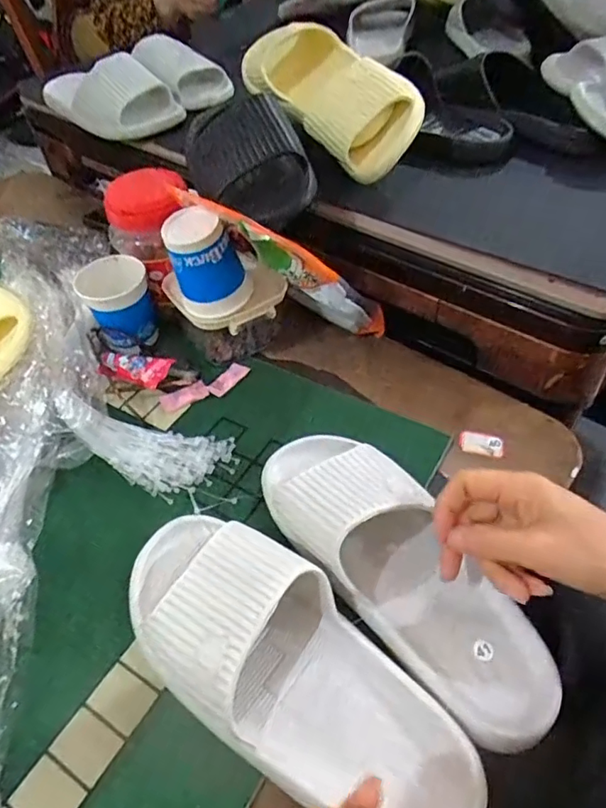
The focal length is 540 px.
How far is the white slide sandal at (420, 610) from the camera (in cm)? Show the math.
Edge pixels: (287, 443), (551, 729)
Real size ≈ 27.0 cm
Apparent size = √((551 − 287)² + (729 − 443)²) = 389 px
Distance from the camera = focal length × real size / apparent size = 540 × 27.0 / 389 = 37.5 cm
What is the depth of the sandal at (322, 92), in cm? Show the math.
Edge pixels: (266, 33), (407, 151)
Real size ≈ 20.6 cm
Apparent size = √((407 − 266)² + (151 − 33)²) = 184 px
Distance from the camera = focal length × real size / apparent size = 540 × 20.6 / 184 = 60.5 cm
